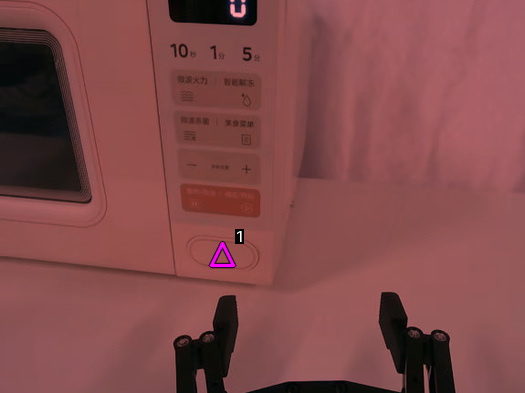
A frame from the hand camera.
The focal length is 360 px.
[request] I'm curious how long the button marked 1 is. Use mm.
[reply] Around 56 mm long.
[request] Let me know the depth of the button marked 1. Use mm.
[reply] It's about 280 mm away.
